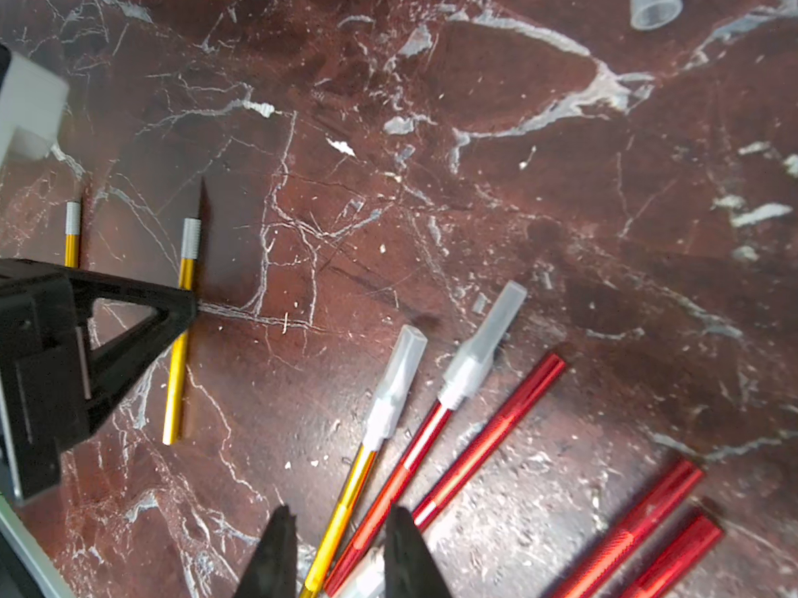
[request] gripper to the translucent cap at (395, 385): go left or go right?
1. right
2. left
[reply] 1. right
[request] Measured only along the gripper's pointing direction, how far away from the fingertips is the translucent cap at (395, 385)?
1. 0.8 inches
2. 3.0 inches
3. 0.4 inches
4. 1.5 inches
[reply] 2. 3.0 inches
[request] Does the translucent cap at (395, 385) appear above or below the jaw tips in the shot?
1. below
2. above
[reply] 2. above
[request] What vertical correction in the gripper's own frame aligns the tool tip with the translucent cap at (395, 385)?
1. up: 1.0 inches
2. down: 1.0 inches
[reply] 2. down: 1.0 inches
